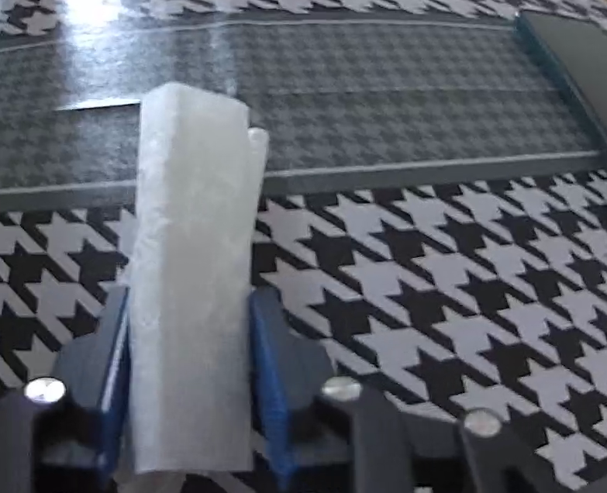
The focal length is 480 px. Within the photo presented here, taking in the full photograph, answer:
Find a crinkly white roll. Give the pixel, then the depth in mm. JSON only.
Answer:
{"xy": [194, 240], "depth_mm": 112}

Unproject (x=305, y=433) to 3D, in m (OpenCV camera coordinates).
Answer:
(0.002, 0.033, 0.080)

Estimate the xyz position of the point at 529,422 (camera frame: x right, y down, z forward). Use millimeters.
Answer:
(70, 53, 124)

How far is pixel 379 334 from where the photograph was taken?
0.137 metres

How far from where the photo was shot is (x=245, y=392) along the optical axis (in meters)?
0.105

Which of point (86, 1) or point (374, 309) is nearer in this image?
point (374, 309)

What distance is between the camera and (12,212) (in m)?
0.144

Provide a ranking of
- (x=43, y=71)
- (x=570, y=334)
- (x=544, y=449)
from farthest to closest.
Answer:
(x=43, y=71), (x=570, y=334), (x=544, y=449)

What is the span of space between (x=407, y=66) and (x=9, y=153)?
18.2cm

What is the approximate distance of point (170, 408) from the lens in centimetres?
9.1

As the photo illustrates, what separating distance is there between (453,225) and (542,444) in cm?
8.0

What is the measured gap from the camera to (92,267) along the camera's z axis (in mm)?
137

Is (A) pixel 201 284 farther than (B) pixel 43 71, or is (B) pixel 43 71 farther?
(B) pixel 43 71

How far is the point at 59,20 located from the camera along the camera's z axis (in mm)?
216

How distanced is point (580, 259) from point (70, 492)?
174mm

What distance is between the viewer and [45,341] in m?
0.121

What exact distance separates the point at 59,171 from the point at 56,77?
0.064 meters

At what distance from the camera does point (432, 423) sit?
8.3 cm
